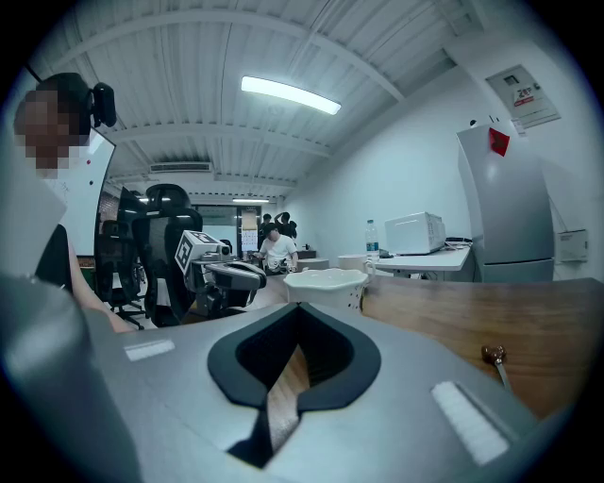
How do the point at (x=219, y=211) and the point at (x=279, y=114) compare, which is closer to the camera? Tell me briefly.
It looks like the point at (x=279, y=114) is nearer.
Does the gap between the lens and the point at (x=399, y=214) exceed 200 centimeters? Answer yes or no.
no
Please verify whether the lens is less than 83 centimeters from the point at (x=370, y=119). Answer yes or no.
no
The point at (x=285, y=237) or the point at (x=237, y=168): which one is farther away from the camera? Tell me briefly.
The point at (x=237, y=168) is further away.
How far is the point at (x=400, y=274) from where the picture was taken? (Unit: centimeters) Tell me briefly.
It's roughly 63 centimeters from the lens.
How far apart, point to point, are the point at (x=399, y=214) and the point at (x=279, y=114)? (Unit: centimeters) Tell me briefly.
230 centimeters
